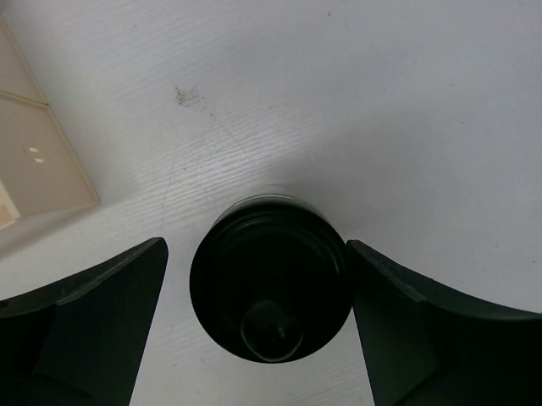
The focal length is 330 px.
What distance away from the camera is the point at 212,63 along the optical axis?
0.215m

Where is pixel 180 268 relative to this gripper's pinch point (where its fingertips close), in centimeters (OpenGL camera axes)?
(-5.5, -2.5, -8.0)

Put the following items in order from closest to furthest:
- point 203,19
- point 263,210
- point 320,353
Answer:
point 263,210, point 203,19, point 320,353

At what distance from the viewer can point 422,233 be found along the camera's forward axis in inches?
8.81

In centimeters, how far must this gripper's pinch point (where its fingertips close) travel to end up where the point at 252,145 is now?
9.2

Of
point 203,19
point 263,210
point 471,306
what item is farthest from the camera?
point 203,19

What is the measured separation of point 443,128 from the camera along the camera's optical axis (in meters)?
0.216

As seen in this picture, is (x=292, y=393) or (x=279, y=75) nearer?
(x=279, y=75)

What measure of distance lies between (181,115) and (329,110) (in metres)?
0.097

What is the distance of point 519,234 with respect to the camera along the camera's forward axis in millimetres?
223

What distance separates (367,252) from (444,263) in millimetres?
134

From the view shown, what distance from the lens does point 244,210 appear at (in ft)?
0.384

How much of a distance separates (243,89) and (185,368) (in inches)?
7.85

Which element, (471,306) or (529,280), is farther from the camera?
(529,280)

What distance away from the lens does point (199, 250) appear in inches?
4.58

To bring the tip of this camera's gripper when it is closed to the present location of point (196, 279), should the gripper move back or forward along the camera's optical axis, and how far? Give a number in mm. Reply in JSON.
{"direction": "back", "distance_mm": 33}

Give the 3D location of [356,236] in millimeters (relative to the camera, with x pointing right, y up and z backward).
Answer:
(61, -19, -225)

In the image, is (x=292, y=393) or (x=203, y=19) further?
(x=292, y=393)

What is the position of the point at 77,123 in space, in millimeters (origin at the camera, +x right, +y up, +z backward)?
(-128, 57, -221)

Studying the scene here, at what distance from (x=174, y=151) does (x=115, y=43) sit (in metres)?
0.080

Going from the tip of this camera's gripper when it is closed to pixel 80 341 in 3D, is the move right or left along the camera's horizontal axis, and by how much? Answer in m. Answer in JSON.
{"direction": "left", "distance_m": 0.043}

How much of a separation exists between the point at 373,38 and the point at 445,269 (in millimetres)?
162

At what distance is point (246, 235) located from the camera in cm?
11.2

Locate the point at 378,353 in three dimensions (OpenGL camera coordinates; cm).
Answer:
(3.5, -4.6, -10.4)

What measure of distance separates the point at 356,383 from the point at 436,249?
4.36 inches

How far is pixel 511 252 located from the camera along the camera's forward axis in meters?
0.224

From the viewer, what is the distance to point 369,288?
0.371 feet
